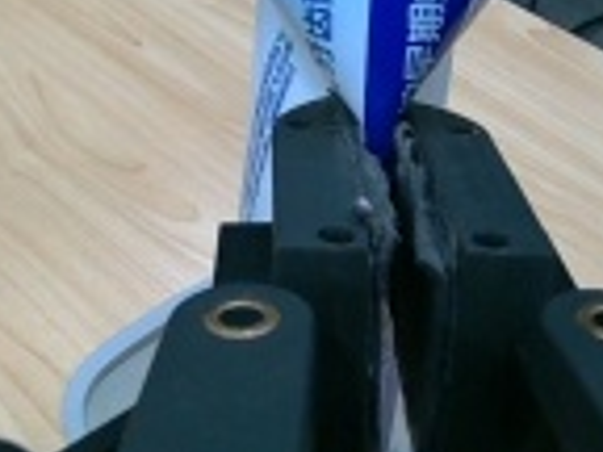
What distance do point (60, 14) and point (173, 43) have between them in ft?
0.24

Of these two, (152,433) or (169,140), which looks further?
(169,140)

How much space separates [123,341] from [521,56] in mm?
316

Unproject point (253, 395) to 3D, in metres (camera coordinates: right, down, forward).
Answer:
(-0.003, 0.011, 0.064)

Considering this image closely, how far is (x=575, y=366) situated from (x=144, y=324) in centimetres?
20.4

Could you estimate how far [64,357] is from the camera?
0.38 m

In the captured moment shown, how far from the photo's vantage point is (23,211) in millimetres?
426

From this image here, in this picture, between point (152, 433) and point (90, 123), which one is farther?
point (90, 123)

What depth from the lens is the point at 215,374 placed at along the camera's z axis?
0.07m

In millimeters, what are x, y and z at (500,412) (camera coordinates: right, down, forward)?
(17, 16, 80)

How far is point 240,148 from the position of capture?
1.474ft

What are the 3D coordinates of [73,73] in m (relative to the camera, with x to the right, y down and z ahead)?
(-0.122, -0.082, 0.480)

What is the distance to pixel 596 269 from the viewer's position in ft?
1.33

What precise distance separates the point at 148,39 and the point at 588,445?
46.1 centimetres

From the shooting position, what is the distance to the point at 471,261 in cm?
7.5

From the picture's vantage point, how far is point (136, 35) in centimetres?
49.9

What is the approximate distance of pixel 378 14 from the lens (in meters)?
0.09

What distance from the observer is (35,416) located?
365mm

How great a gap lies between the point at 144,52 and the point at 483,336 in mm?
438
